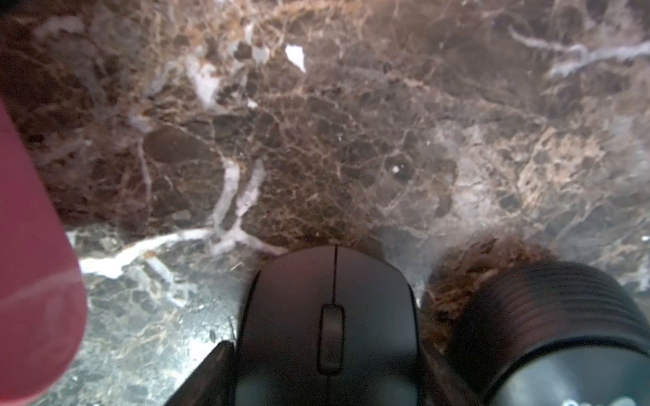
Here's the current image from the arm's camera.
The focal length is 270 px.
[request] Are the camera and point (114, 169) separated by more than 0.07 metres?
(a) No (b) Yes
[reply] b
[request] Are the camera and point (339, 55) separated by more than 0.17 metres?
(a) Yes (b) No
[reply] b
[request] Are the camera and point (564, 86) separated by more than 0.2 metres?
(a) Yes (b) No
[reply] b
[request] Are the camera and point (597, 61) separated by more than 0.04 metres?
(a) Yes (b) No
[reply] a
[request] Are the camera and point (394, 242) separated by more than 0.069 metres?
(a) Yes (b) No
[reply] a
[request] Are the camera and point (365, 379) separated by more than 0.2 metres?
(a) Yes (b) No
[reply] b
